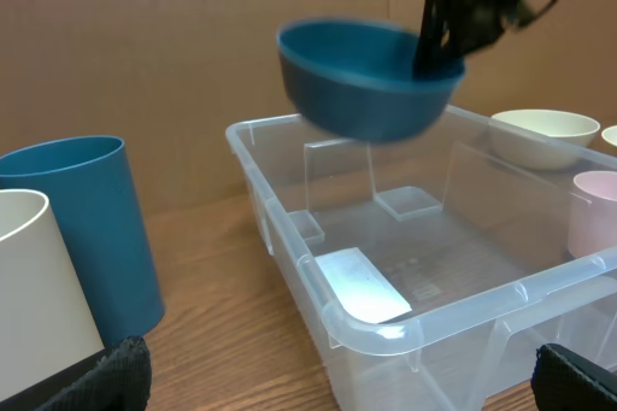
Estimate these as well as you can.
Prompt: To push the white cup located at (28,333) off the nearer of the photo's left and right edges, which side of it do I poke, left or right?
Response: right

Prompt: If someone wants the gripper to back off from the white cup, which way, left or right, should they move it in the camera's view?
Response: right

